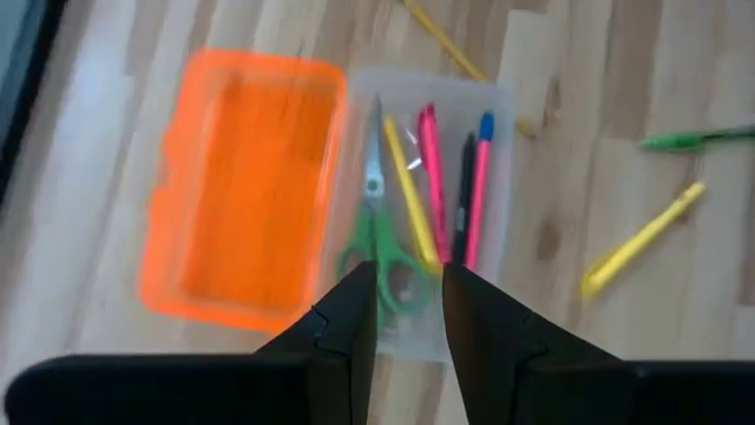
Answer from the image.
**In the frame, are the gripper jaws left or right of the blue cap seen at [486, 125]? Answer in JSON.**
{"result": "left"}

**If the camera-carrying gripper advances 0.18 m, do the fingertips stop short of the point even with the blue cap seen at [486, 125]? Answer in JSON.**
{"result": true}

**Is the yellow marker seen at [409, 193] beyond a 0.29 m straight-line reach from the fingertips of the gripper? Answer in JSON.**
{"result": false}

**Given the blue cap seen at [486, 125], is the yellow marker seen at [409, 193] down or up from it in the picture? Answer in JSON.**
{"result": "down"}

